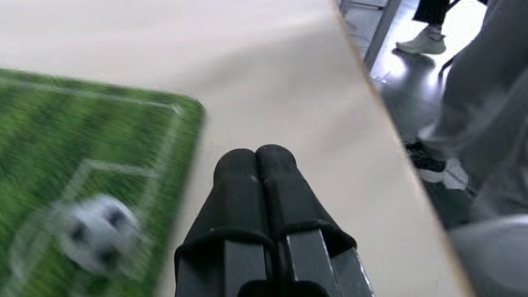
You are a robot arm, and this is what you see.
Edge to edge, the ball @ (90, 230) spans 1.0in.
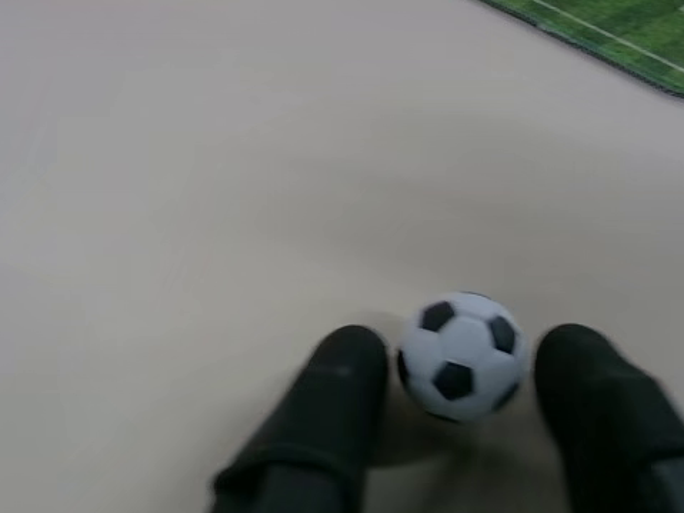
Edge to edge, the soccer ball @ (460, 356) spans 0.9in.
